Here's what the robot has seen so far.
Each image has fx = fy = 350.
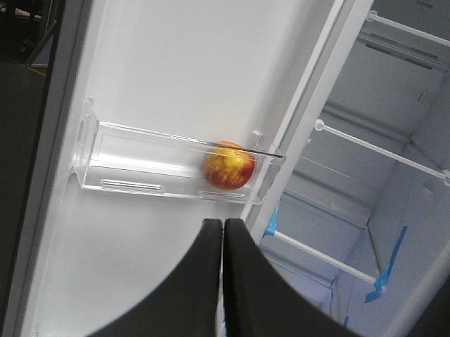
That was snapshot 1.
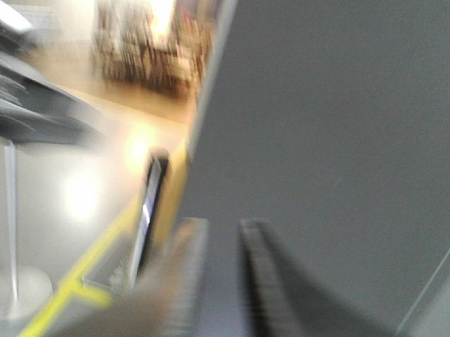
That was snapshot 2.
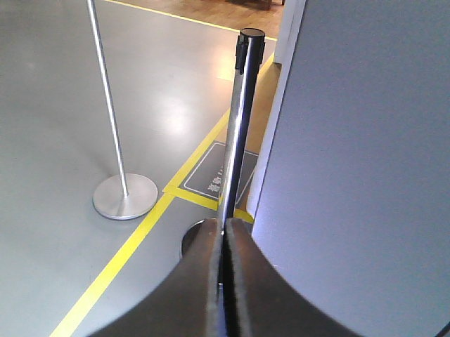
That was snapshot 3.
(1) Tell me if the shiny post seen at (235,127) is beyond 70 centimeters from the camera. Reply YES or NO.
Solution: YES
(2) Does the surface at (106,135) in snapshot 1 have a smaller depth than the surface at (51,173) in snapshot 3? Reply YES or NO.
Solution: YES
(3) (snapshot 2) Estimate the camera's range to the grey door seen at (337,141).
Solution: 50.1 centimeters
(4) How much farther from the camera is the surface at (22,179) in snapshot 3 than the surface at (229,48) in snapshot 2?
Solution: 112.5 centimeters
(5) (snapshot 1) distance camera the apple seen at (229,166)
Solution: 49.1 centimeters
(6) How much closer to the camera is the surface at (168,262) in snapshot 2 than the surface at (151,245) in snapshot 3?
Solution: 125.3 centimeters
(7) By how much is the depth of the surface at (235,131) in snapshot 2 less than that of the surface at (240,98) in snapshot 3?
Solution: 40.4 centimeters
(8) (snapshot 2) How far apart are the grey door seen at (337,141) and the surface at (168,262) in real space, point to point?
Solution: 44.2 centimeters
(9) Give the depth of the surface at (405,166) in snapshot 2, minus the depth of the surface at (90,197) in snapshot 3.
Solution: -104.0 centimeters
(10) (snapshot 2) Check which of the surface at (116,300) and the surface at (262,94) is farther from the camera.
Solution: The surface at (262,94)
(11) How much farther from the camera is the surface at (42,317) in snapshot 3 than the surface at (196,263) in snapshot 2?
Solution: 102.9 centimeters
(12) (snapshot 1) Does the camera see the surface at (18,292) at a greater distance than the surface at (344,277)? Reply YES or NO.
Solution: NO
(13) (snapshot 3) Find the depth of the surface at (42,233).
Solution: 137.0 centimeters
